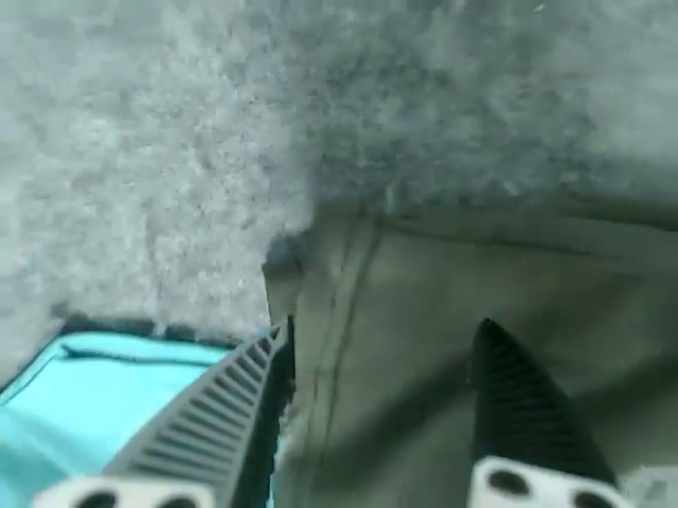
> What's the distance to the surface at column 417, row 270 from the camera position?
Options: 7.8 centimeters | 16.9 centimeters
16.9 centimeters
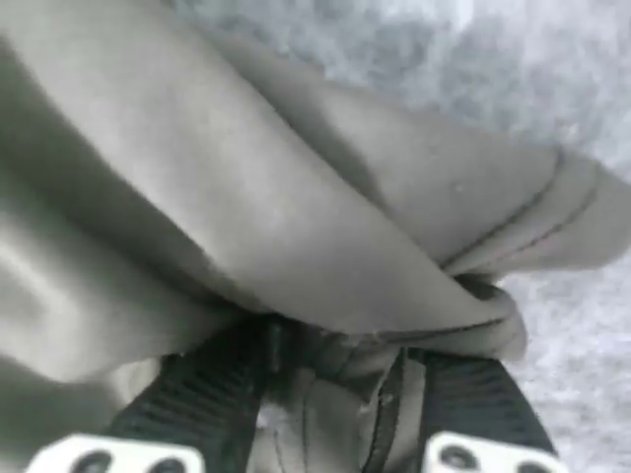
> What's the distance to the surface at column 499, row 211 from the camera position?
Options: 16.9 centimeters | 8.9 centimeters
8.9 centimeters
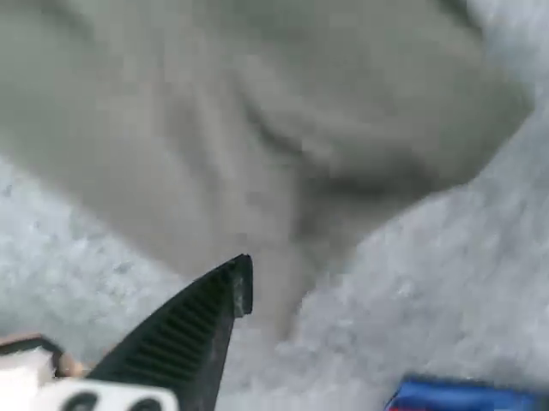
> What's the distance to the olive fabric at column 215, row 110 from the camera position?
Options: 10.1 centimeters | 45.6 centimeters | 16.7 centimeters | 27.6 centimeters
16.7 centimeters
